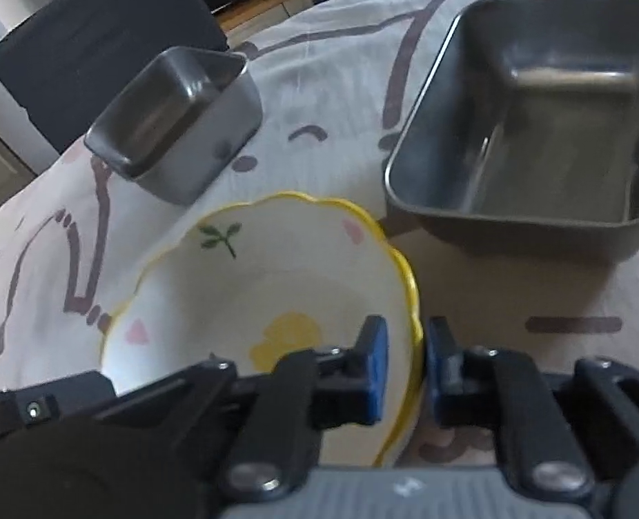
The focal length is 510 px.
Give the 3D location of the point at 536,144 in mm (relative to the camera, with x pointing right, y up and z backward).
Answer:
(100, 53, -220)

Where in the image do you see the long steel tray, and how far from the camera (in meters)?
(544, 128), 0.222 meters

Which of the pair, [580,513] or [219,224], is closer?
[580,513]

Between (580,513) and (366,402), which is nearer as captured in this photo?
(580,513)

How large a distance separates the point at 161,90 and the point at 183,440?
367 millimetres

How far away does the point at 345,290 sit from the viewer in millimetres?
182

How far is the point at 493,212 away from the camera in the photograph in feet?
0.700

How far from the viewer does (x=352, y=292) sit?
18.0cm

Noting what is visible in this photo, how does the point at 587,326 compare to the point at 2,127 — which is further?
the point at 2,127

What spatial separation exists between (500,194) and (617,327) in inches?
3.23

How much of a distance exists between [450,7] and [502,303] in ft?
0.737

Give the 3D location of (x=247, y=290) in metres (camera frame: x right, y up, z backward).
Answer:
(-0.030, -0.013, -0.209)

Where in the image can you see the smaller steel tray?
[178, 122]

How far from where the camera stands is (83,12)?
0.698 metres

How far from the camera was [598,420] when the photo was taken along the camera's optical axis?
6.9 centimetres

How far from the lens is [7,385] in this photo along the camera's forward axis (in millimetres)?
322

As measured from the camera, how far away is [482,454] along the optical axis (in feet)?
0.534

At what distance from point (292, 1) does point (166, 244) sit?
68.11 inches

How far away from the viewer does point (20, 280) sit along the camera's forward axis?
1.274ft
